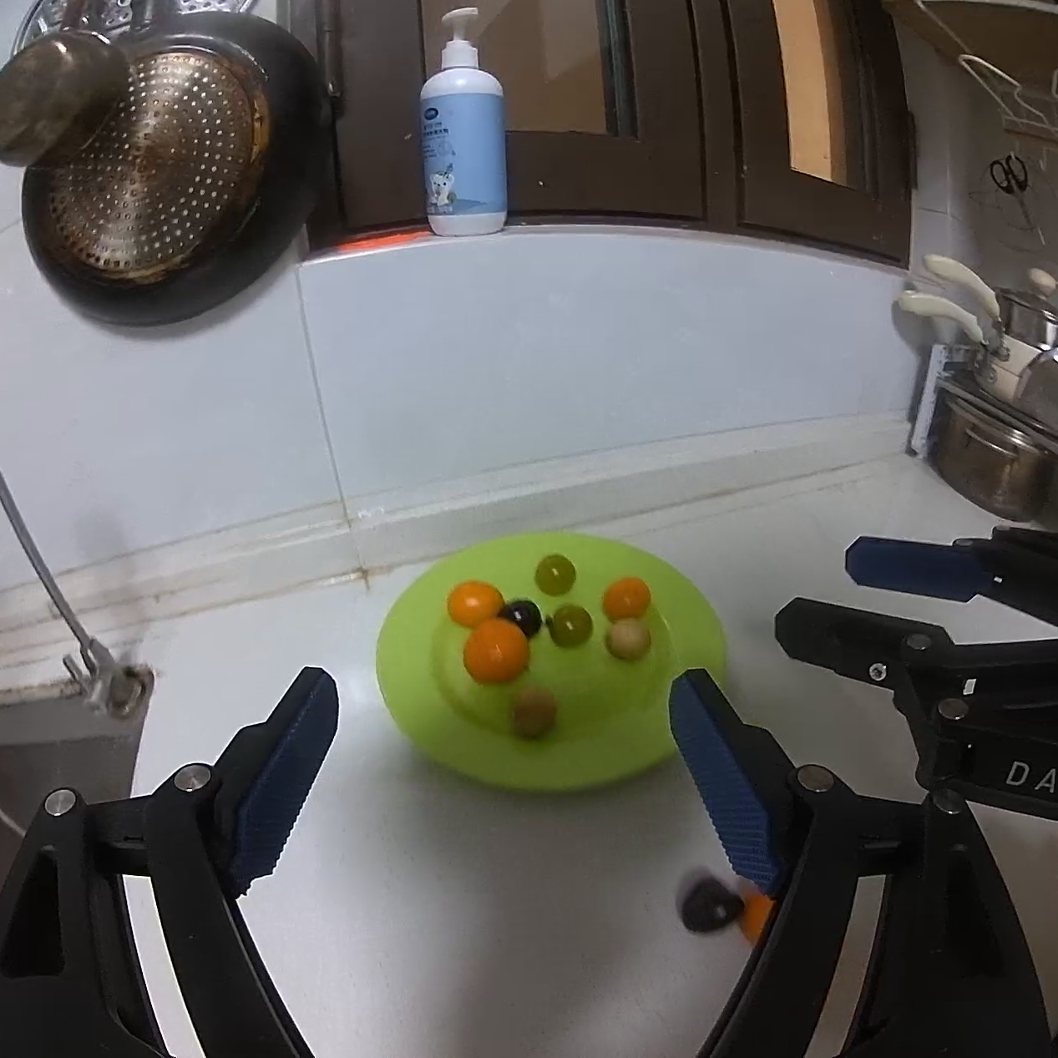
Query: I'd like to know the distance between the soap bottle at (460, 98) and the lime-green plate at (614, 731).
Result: 16.0 inches.
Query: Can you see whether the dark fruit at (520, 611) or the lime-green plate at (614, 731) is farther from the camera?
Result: The dark fruit.
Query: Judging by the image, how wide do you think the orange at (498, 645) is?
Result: 1.5 inches.
